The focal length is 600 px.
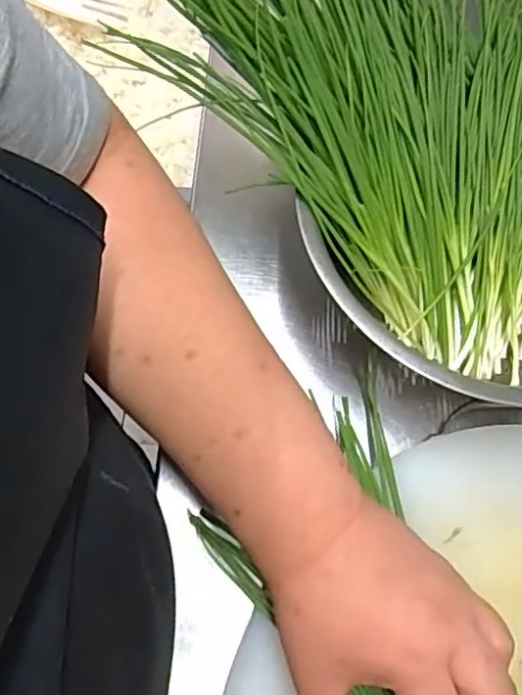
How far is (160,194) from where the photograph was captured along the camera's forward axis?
12.36 inches

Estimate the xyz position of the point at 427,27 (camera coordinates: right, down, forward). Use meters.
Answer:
(0.115, -0.220, 0.384)

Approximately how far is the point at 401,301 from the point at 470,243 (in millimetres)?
62

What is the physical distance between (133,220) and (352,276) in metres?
0.15

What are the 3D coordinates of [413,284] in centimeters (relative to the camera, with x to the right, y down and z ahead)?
(10.2, -4.2, 39.3)

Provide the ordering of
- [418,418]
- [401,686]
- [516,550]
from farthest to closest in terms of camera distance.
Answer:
[418,418]
[516,550]
[401,686]

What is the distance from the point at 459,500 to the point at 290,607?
5.08 inches

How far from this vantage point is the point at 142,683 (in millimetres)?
278

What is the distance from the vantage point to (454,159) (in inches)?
15.46

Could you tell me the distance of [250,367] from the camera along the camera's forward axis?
315mm

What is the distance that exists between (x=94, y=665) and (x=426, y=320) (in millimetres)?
262

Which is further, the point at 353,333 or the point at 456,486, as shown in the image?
the point at 353,333

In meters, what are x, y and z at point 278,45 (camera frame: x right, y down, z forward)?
(0.010, -0.180, 0.339)

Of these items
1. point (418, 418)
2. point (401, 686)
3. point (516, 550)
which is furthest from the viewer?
point (418, 418)

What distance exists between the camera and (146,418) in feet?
1.04

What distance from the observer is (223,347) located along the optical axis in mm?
310

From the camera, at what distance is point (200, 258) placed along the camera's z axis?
12.35 inches

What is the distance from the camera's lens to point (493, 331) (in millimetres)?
385

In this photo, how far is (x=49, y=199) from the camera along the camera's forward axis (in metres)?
0.19

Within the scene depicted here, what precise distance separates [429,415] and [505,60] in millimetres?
259

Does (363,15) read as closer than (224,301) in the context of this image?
No

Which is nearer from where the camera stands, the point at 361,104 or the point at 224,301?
the point at 224,301

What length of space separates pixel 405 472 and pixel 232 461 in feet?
0.41
